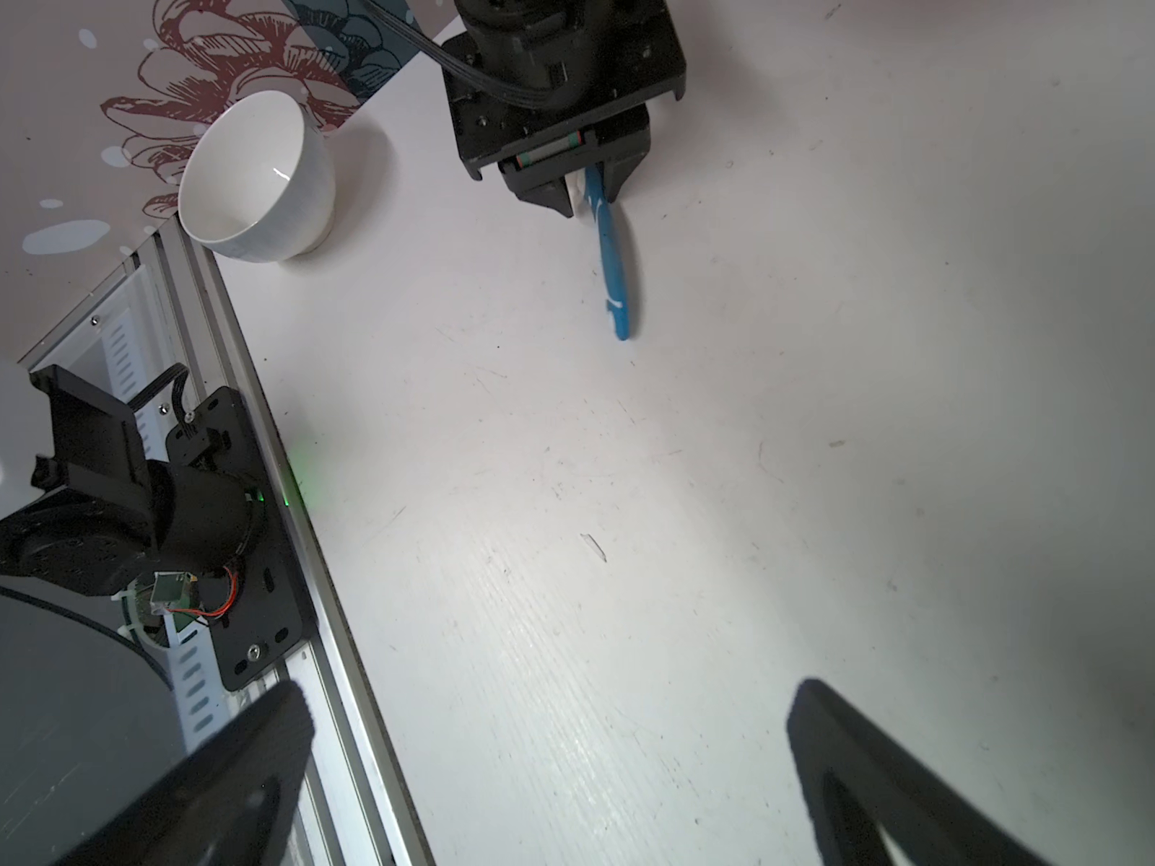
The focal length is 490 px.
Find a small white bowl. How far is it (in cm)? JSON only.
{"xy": [258, 187], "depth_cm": 38.8}
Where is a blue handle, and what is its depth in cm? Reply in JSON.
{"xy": [614, 275], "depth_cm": 28.8}
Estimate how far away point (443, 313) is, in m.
0.339
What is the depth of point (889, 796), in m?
0.069
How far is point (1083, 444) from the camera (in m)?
0.210
